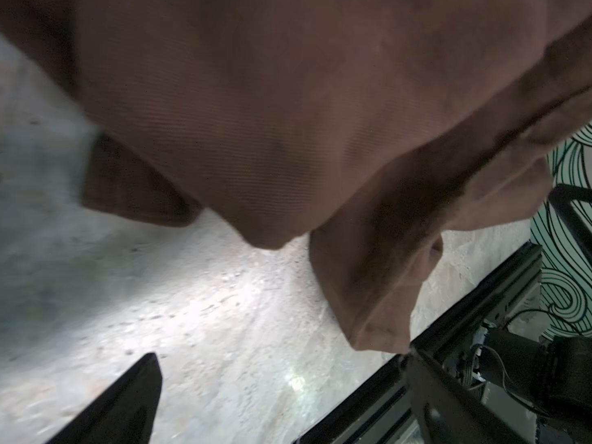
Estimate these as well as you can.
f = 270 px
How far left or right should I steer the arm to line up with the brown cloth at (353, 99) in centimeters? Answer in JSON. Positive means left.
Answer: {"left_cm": -2.6}
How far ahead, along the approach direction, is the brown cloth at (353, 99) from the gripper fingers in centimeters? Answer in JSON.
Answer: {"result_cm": 4.0}
